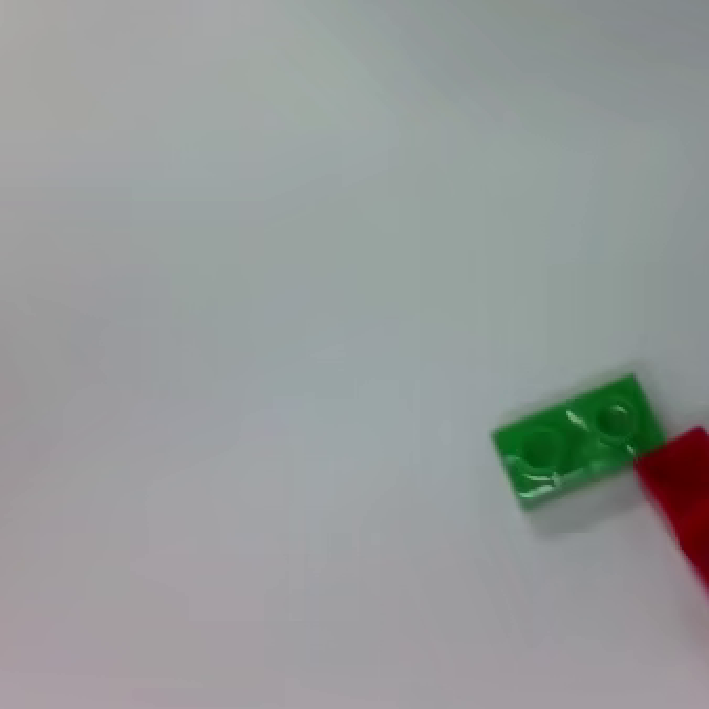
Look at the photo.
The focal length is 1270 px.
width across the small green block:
1.6 centimeters
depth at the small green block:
24.8 centimeters
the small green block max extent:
3.1 centimeters
